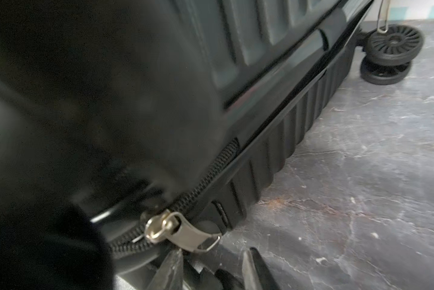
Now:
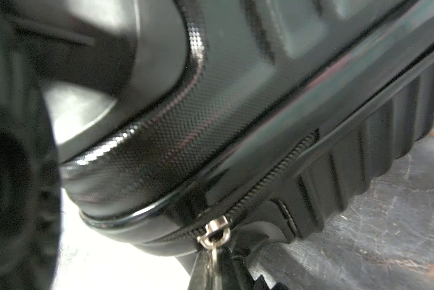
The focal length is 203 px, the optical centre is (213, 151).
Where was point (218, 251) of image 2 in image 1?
moved
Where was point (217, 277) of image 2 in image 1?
moved
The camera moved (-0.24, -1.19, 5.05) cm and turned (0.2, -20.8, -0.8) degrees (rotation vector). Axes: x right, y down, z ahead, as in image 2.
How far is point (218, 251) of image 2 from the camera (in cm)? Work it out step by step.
Same point in image 1: it moved, so can't triangulate
Depth by eye ~ 8.9 cm
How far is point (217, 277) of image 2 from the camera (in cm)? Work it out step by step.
Same point in image 1: it moved, so can't triangulate
Depth by eye ~ 7.5 cm
